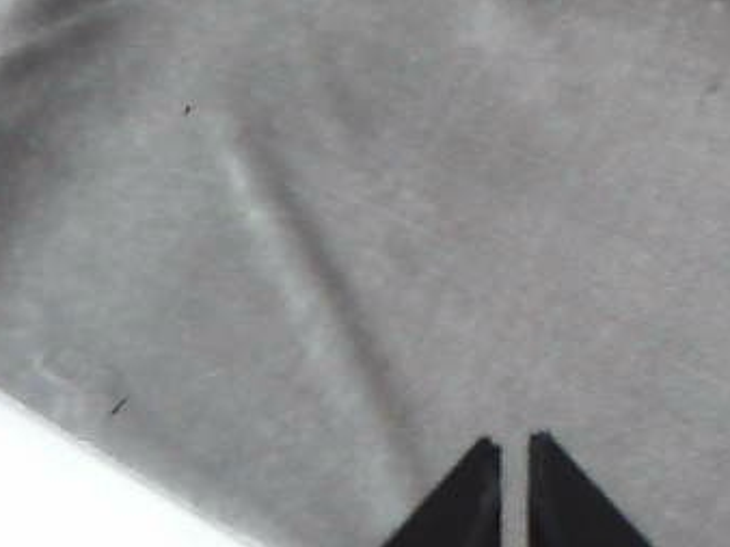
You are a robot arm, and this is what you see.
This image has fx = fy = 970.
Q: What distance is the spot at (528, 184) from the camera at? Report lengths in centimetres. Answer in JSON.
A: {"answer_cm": 43.4}
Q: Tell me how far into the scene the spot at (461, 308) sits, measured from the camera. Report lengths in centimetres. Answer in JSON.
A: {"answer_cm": 42.8}
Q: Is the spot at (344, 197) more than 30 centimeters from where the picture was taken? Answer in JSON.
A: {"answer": true}
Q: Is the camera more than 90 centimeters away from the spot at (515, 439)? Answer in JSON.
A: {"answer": false}
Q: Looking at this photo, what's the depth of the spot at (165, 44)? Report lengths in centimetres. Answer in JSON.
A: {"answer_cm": 56.4}
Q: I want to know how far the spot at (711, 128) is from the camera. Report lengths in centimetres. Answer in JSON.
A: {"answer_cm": 40.6}
